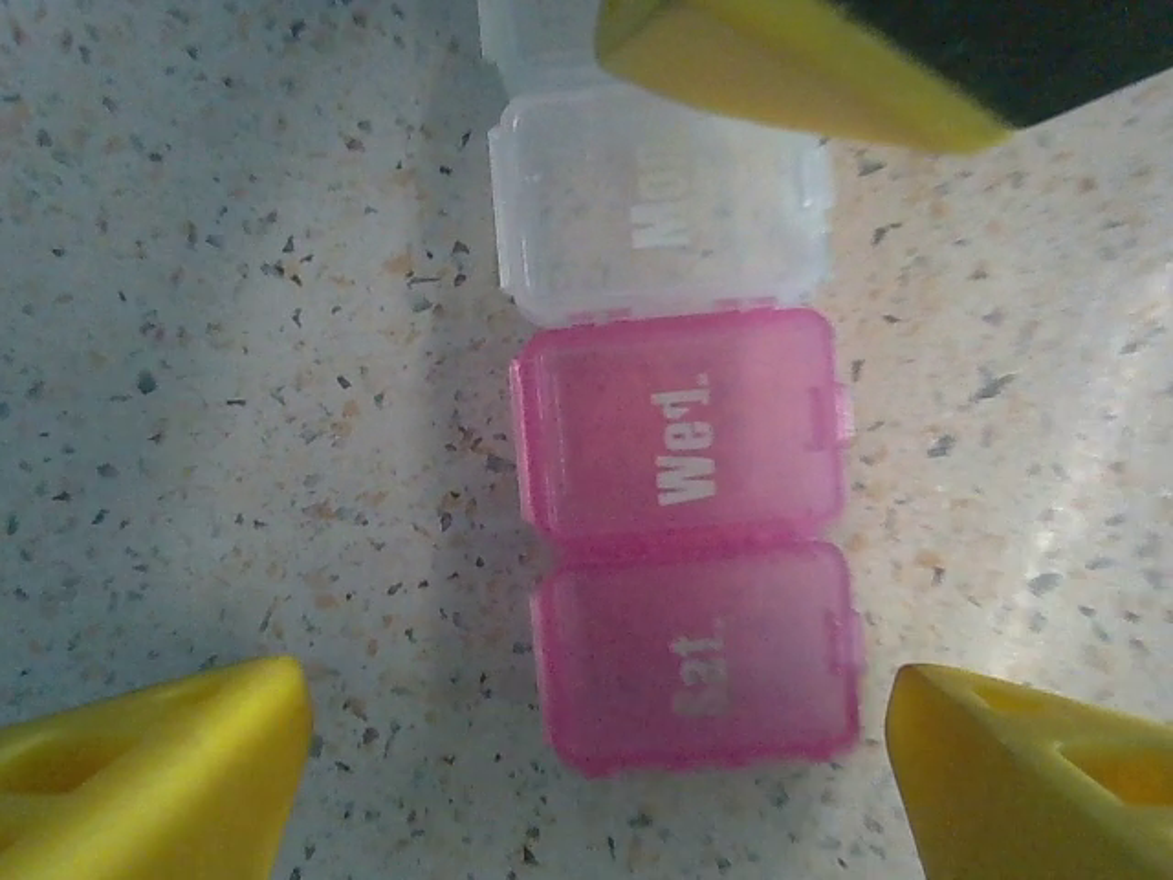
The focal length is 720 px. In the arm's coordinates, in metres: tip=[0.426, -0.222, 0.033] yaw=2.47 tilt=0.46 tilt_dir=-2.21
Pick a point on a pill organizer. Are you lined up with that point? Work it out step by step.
Pill organizer: pixel (682, 422)
Spot straight below the gripper: (596, 700)
Error right in the picture ≈ 0.011 m
Error up in the picture ≈ 0.037 m
Picture right, in the arm's axes = (cos(yaw), sin(yaw)) = (cos(2.47), sin(2.47)) = (-0.783, 0.622)
Picture up, in the arm's axes = (-sin(yaw), cos(yaw)) = (-0.622, -0.783)
Move = error right × picture right + error up × picture up = 0.011 × (-0.783, 0.622) + 0.037 × (-0.622, -0.783) = (-0.032, -0.022) m
New position = tip + move = (0.426, -0.222) + (-0.032, -0.022) = (0.394, -0.244) m
Distance to move = √((-0.032)² + (-0.022)²) = 0.039 m
Lined up (within 0.02 m)? 0.039 ≥ 0.02, so no
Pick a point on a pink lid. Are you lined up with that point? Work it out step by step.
Pink lid: pixel (719, 659)
Spot straight below the gripper: (596, 700)
Error right in the picture ≈ 0.016 m
Error up in the picture ≈ 0.006 m
Picture right, in the arm's axes = (cos(yaw), sin(yaw)) = (cos(2.47), sin(2.47)) = (-0.783, 0.622)
Picture up, in the arm's axes = (-sin(yaw), cos(yaw)) = (-0.622, -0.783)
Move = error right × picture right + error up × picture up = 0.016 × (-0.783, 0.622) + 0.006 × (-0.622, -0.783) = (-0.016, 0.005) m
New position = tip + move = (0.426, -0.222) + (-0.016, 0.005) = (0.410, -0.217) m
Distance to move = √((-0.016)² + 0.005²) = 0.017 m
Lined up (within 0.02 m)? 0.017 < 0.02, so yes
